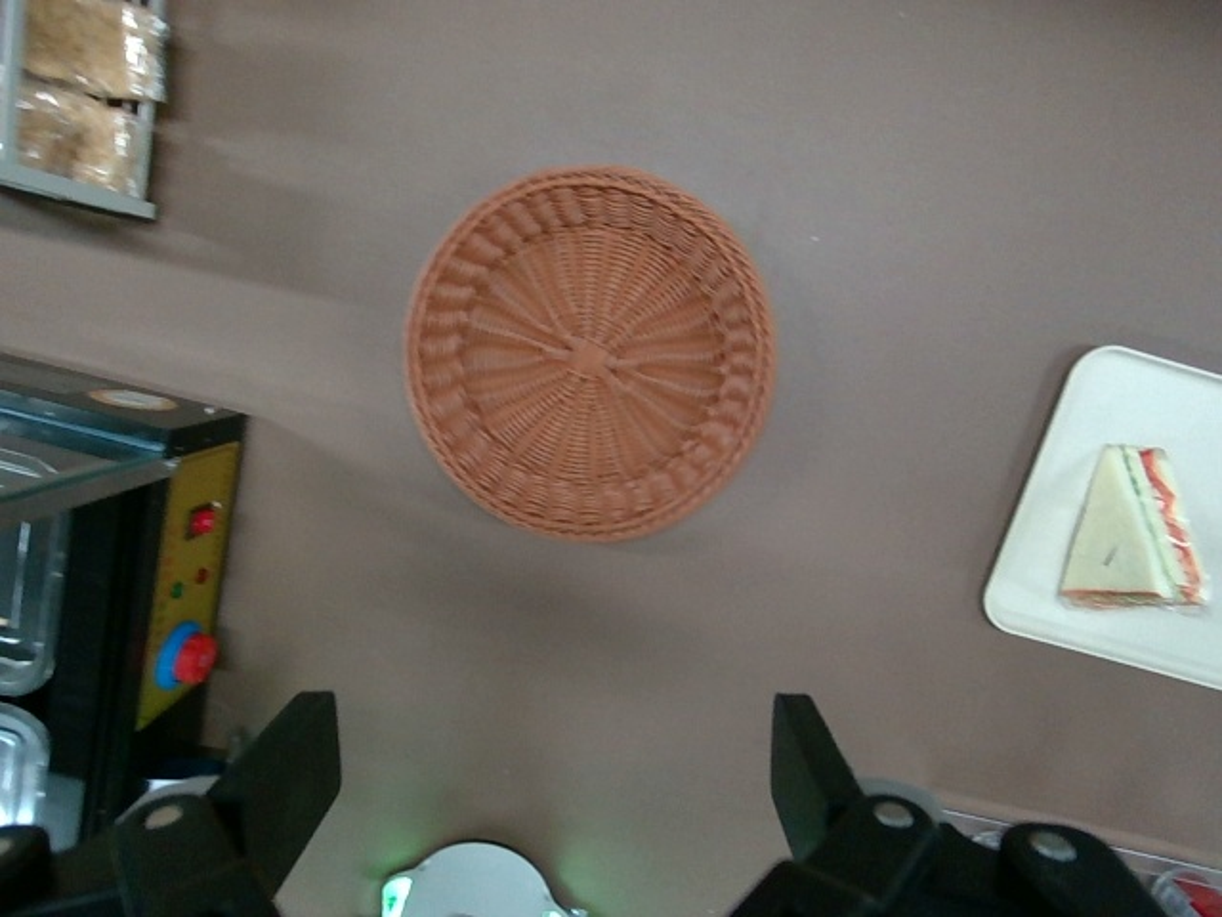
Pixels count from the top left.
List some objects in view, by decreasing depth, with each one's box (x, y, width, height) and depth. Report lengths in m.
white square plate: [983, 346, 239, 344]; 0.633 m
round wicker basket: [407, 166, 368, 375]; 0.621 m
wrapped triangle sandwich: [1060, 445, 145, 164]; 0.590 m
clear plastic container: [0, 449, 71, 246]; 0.555 m
clear plastic food package: [25, 0, 143, 101]; 0.552 m
black and yellow machine: [0, 353, 246, 495]; 0.522 m

